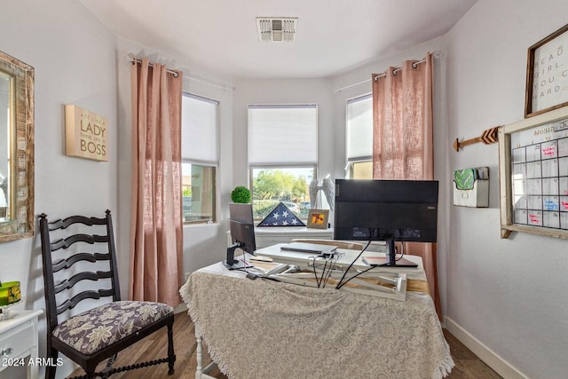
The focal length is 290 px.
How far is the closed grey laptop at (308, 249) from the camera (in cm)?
186.2
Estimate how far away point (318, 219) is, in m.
3.361
